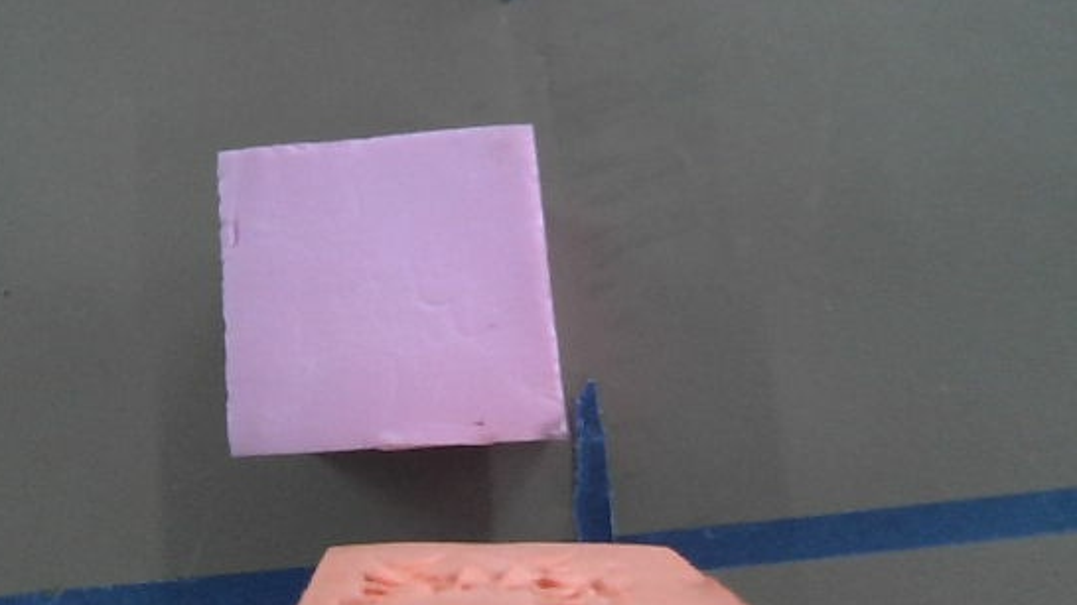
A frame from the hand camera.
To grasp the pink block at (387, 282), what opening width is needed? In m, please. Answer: 0.060 m
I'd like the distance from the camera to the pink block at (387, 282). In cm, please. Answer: 16.7 cm
